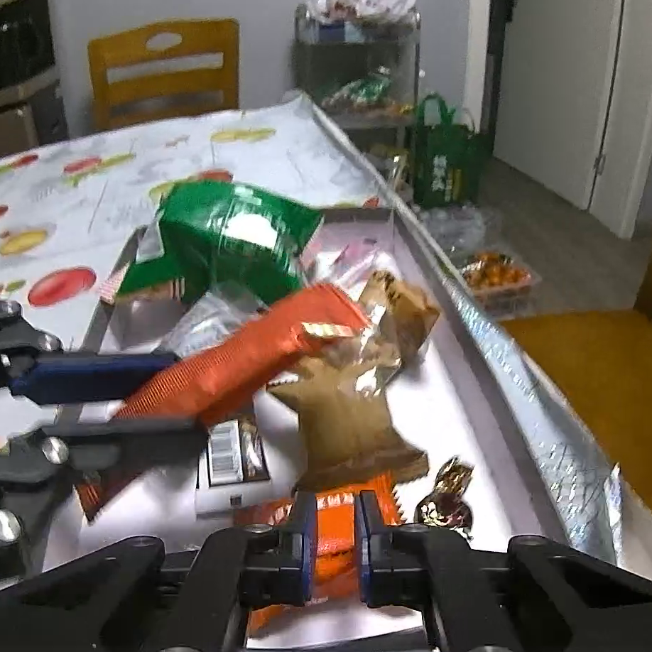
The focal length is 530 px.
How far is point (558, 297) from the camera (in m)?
1.742
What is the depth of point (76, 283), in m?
0.372
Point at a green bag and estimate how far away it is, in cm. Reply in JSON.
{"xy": [450, 155], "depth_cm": 158.1}
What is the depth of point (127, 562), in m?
0.083
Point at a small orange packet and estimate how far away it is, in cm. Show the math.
Position in the image: (213, 382)
Endpoints: (224, 341), (255, 392)
Span in the image = √((255 − 224)² + (392 − 341)²) = 60 px
Real span ≈ 2.0 cm
Depth = focal length × real span ÷ span in the image = 530 × 2.0 ÷ 60 = 17.7 cm
